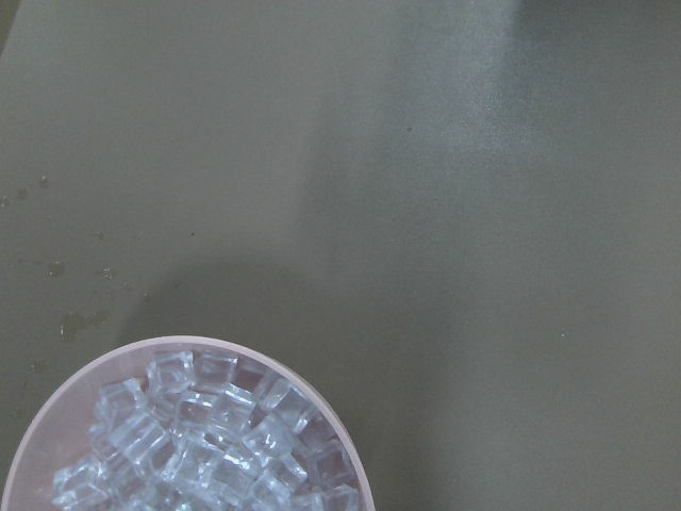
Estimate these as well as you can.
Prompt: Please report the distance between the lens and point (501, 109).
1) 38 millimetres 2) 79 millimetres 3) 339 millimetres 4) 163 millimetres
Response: 3

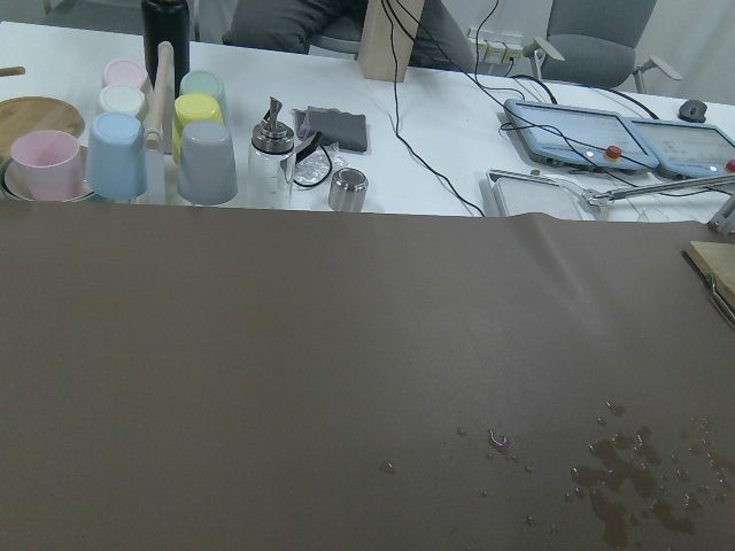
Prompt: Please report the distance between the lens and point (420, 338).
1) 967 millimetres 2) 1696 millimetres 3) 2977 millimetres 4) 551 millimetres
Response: 4

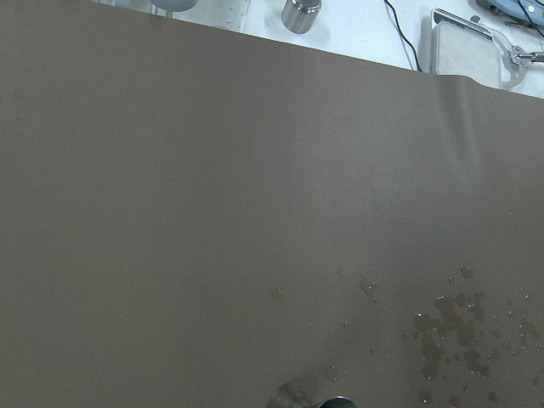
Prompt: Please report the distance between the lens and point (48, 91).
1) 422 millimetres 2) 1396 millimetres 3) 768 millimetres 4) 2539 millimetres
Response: 1

